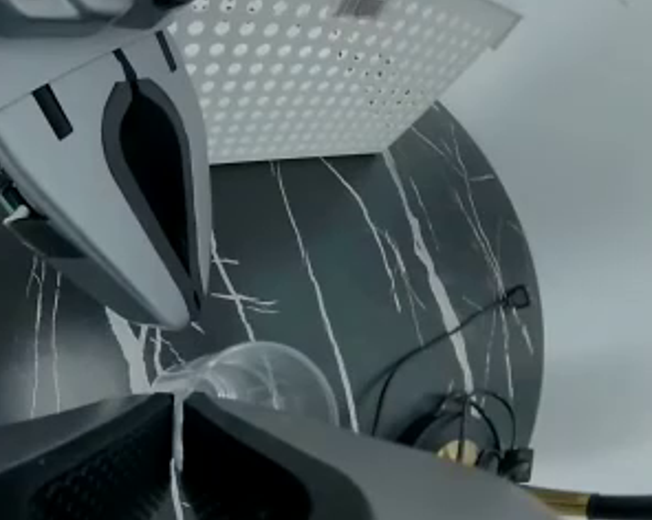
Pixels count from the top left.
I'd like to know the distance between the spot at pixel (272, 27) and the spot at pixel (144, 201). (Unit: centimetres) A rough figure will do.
That's roughly 15 centimetres.
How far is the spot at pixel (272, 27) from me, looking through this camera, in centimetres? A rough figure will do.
Roughly 18 centimetres from the viewpoint.
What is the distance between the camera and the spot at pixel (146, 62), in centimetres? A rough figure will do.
10 centimetres or so.
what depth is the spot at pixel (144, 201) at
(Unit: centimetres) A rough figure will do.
Somewhere near 10 centimetres.
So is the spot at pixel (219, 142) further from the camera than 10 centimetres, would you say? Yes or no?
yes
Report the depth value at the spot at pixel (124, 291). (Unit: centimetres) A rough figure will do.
Approximately 10 centimetres.
